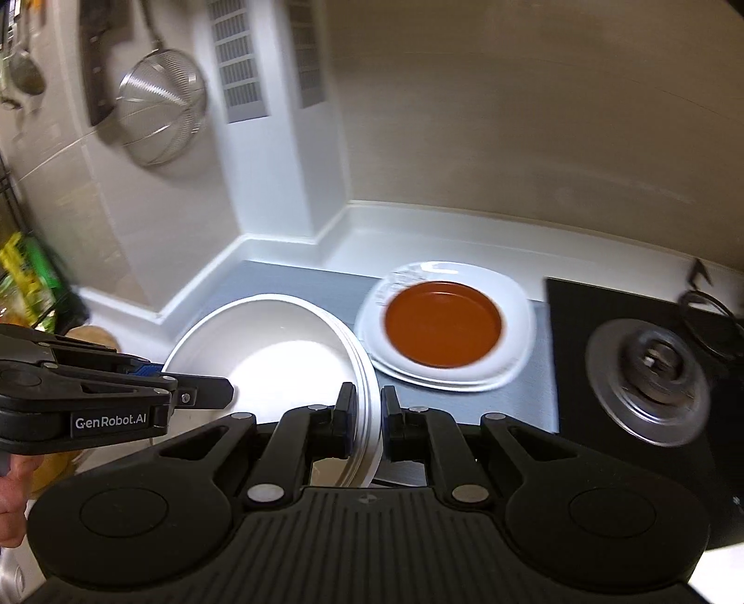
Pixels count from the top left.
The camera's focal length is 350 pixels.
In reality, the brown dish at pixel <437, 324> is 6 inches wide.
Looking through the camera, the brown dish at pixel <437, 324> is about 17 inches away.
